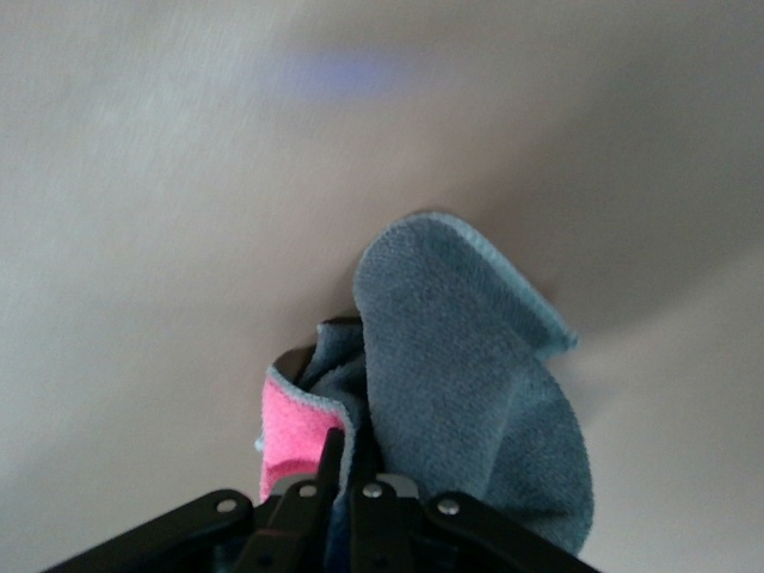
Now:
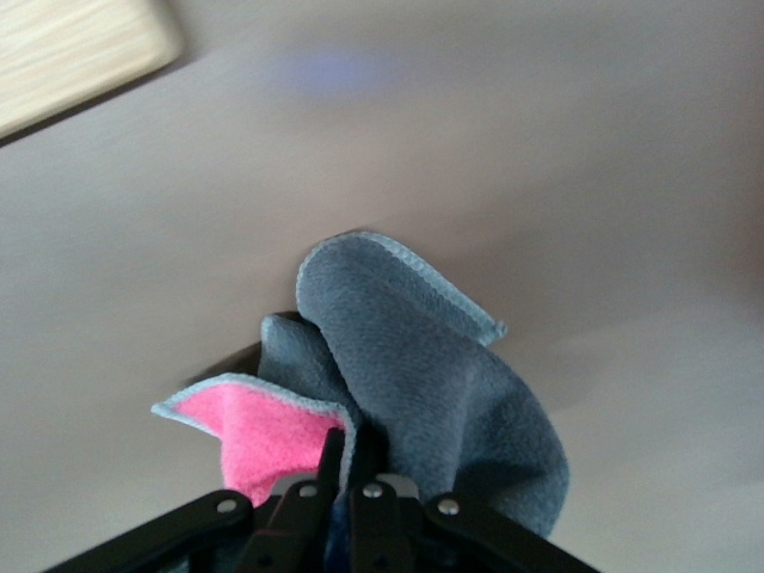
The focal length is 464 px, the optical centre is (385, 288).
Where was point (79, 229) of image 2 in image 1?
out of view
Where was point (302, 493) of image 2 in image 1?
on the gripper
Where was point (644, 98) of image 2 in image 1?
out of view
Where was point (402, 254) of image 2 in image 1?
moved
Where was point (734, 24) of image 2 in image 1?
out of view
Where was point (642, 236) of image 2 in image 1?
out of view
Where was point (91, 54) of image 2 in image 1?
out of view
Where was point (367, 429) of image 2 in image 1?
on the gripper
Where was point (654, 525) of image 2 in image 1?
out of view
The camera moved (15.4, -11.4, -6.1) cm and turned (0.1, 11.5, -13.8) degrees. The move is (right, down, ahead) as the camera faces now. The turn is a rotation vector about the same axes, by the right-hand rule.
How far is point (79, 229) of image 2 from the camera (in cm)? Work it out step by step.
Same point in image 1: out of view, so can't triangulate
Depth ~ 17.2 cm
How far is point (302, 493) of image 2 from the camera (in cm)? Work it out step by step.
Same point in image 1: it moves with the camera, so can't triangulate
Depth ~ 11.6 cm
